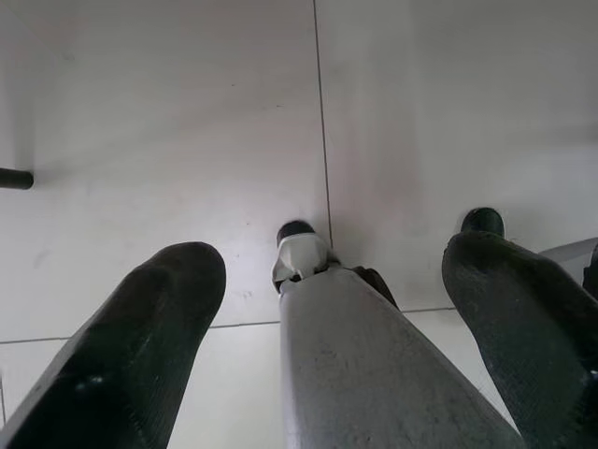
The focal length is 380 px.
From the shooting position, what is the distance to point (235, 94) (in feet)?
1.908

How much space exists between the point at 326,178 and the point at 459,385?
504 mm

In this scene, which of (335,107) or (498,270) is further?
(335,107)

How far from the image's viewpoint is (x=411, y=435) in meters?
0.099

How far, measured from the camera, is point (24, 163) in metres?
0.594

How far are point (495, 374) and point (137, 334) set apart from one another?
0.242 feet

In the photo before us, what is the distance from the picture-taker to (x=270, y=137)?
590 millimetres

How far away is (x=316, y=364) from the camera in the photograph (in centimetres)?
13.9

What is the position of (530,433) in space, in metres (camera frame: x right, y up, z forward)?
(0.044, -0.040, 0.072)

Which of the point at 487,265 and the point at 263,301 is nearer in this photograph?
the point at 487,265

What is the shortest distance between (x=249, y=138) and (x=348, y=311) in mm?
463

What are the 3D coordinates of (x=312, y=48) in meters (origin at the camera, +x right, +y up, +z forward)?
(0.019, 0.267, 0.577)

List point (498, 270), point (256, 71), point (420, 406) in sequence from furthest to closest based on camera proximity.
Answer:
point (256, 71), point (420, 406), point (498, 270)

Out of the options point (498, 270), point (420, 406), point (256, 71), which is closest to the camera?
point (498, 270)

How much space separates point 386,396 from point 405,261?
1.715 ft

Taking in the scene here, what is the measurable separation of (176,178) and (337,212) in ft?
0.853

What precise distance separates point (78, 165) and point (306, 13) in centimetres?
42.5

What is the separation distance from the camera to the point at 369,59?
58.1 cm

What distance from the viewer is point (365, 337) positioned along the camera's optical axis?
14.6 cm

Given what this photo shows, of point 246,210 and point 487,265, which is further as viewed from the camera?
point 246,210

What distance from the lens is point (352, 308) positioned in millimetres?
175

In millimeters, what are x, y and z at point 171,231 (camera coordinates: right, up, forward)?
(-204, -13, 602)

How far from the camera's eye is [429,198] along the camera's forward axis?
60.6cm
